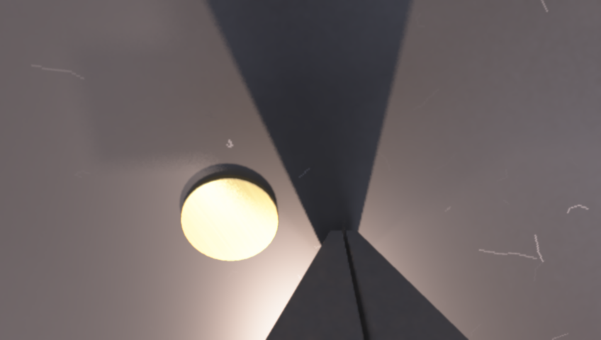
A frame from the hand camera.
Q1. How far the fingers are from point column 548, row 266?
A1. Approximately 5.1 centimetres.

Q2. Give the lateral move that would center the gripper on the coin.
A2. For the coin: 2.4 centimetres to the left.

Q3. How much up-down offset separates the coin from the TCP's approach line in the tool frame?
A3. 1.0 centimetres up relative to the gripper axis.

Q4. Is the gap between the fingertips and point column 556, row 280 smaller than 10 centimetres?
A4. yes

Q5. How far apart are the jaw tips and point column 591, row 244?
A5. Around 6.0 centimetres, I'd say.

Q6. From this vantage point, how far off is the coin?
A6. I'd estimate 9.2 centimetres.

